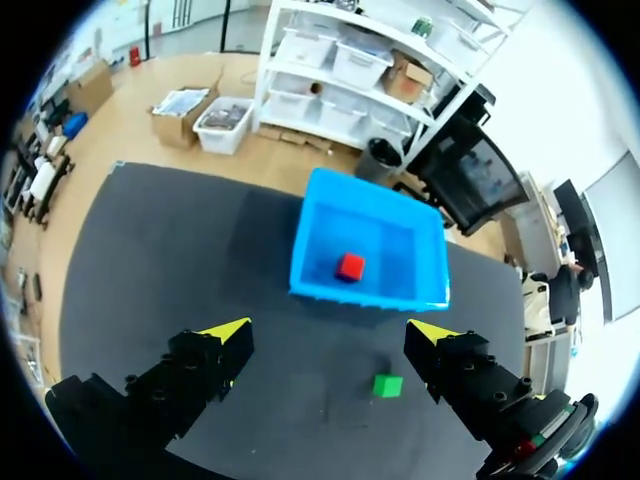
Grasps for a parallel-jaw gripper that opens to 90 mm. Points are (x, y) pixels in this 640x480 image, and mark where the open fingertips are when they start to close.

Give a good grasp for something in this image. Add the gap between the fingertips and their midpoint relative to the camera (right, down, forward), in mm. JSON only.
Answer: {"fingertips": [[327, 261], [363, 276]], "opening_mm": 59, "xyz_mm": [25, 35, 303]}

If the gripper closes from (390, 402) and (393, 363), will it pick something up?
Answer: Yes

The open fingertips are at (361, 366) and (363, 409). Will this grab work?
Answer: No

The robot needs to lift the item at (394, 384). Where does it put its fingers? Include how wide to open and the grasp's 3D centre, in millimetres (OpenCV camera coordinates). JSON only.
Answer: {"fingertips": [[386, 362], [386, 403]], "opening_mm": 71, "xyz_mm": [86, 206, 256]}

